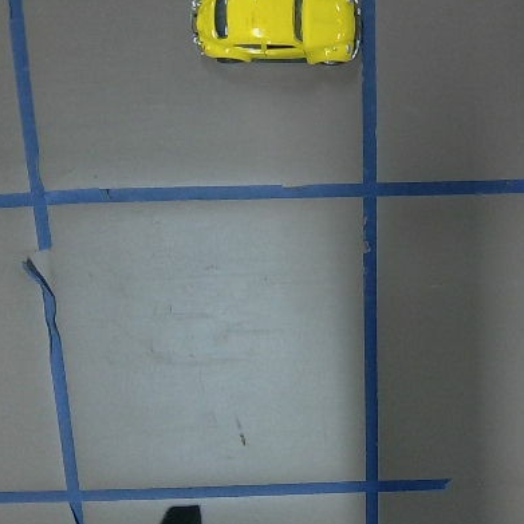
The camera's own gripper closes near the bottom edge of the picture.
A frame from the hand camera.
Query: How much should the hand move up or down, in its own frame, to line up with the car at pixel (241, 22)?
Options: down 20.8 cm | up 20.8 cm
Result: up 20.8 cm
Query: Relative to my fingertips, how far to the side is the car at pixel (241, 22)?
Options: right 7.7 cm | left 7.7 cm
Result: left 7.7 cm
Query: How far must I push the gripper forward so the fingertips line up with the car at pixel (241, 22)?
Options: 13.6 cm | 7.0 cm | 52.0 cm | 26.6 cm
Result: 26.6 cm
